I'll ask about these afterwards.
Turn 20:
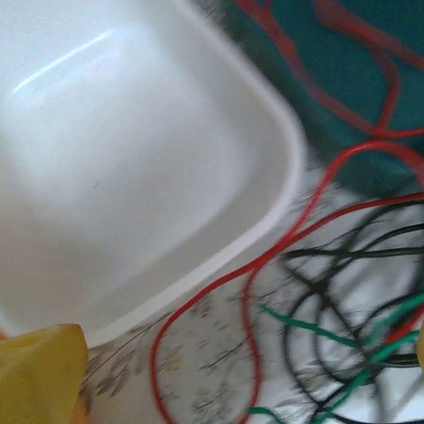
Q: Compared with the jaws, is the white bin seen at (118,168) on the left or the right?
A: left
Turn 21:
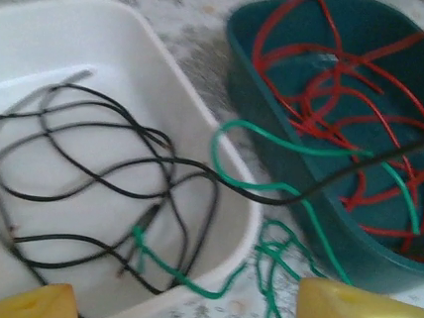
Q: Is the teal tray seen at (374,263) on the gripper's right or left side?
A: right
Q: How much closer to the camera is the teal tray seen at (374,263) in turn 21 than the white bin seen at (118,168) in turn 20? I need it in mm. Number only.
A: 42
